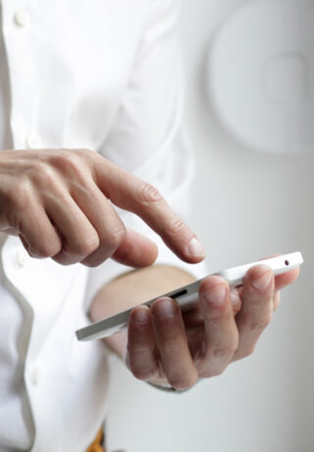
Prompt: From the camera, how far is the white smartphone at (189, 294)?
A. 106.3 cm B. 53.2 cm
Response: B. 53.2 cm

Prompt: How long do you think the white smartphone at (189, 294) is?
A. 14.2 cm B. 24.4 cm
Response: A. 14.2 cm

